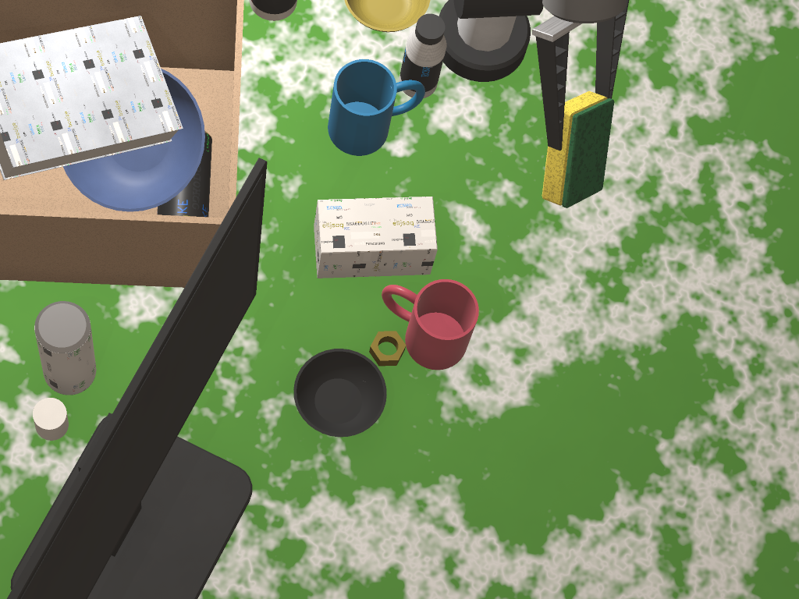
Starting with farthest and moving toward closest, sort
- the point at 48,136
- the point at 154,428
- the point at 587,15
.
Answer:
the point at 48,136 > the point at 154,428 > the point at 587,15

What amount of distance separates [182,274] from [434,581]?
40.2 cm

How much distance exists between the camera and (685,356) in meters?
2.129

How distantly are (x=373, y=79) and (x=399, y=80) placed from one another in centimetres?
7.5

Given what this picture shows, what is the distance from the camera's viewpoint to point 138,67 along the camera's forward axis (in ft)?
6.616

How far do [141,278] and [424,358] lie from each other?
0.989 feet

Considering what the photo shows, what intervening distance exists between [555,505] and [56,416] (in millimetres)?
508

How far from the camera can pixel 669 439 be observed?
6.871 feet

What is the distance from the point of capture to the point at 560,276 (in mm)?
2149

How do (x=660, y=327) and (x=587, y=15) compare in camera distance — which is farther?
(x=660, y=327)

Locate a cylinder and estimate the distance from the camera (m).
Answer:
(51, 419), 2.001 m

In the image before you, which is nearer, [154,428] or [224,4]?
[154,428]

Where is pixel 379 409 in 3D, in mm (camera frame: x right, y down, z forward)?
(-20, 111, 2047)

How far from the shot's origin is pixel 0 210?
1.932 metres

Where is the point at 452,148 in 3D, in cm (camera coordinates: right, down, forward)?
(5.7, -16.3, 219.1)

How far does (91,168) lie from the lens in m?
2.089

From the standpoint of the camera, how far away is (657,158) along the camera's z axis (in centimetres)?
221.1

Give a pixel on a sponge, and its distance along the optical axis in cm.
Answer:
(580,151), 177.2 cm

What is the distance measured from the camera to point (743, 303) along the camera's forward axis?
2158 millimetres
